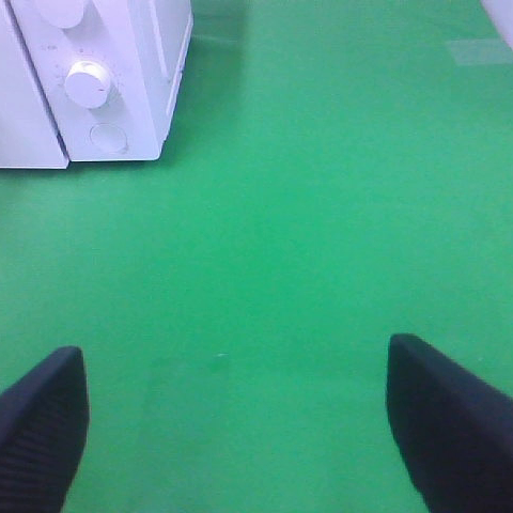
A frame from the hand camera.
(1) To avoid the round knob at (87,82), does the gripper go right or left?
Solution: Right
(2) Centring the round button at (108,138) horizontally in the frame: does it need to travel right or left?
Solution: Right
(3) Imagine sliding the round button at (108,138) to where the microwave at (49,84) is: how far left/right, up/down and forward/back does it go, by the camera's axes?
Solution: Left 0.042m; up 0.039m; back 0.040m
(4) Determine whether a 0.3m forward translation of the gripper leaves the fingertips short of the point level with the round knob at (87,82).
Solution: Yes
